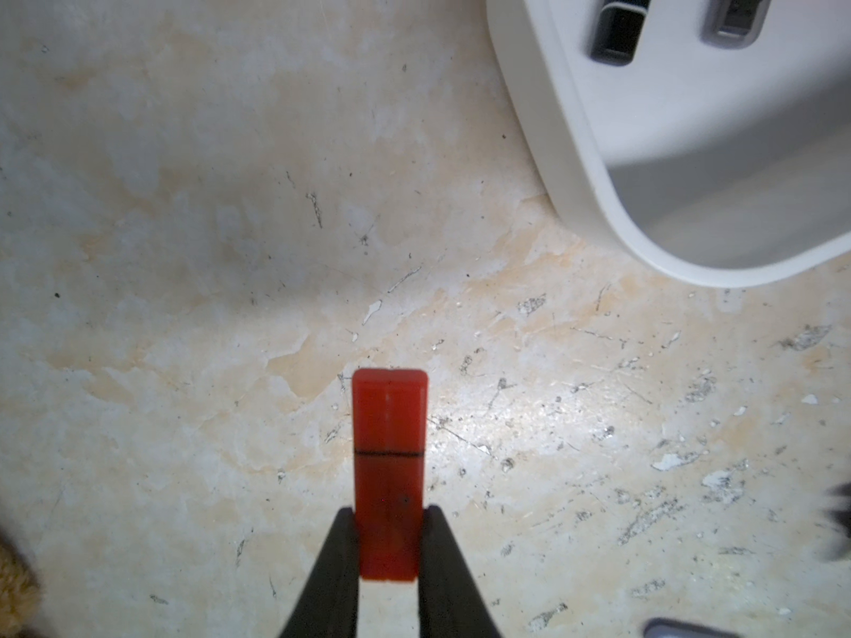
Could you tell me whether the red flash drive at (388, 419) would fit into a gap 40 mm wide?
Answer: Yes
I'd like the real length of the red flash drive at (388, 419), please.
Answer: Approx. 47 mm
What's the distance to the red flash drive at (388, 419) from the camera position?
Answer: Approx. 78 mm
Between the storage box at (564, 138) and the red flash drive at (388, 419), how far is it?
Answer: Approx. 98 mm
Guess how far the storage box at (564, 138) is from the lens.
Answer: Approx. 113 mm
